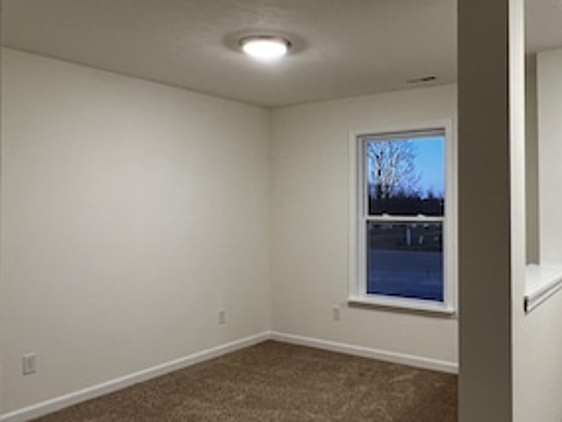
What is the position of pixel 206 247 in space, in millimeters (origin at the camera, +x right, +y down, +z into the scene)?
(-640, 328, 4798)

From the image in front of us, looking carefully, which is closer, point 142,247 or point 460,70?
point 460,70

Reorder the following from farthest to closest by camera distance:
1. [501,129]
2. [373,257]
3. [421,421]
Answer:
[373,257]
[421,421]
[501,129]

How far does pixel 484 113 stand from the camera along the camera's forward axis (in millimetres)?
2006

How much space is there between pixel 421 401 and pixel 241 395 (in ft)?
4.30

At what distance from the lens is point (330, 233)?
4956 millimetres

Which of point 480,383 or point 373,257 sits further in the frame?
point 373,257

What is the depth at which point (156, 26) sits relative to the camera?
9.82 ft

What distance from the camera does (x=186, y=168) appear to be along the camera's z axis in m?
4.62

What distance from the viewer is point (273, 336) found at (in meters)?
5.41

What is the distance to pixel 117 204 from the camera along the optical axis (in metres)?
4.14

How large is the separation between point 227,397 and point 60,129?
2.25 metres

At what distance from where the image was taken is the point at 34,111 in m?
3.66

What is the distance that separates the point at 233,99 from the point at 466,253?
3396mm

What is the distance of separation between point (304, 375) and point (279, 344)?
103cm

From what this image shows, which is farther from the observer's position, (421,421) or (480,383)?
(421,421)

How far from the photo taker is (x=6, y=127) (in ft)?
11.6

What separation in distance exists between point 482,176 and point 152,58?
252 cm

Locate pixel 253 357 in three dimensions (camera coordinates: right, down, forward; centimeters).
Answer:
(-21, 135, 478)

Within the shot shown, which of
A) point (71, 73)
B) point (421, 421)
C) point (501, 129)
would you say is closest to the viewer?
point (501, 129)

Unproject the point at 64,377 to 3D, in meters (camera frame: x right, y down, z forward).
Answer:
(-1.47, 1.16, 3.81)

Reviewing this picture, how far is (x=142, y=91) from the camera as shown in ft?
14.0

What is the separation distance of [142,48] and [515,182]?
2.50 metres
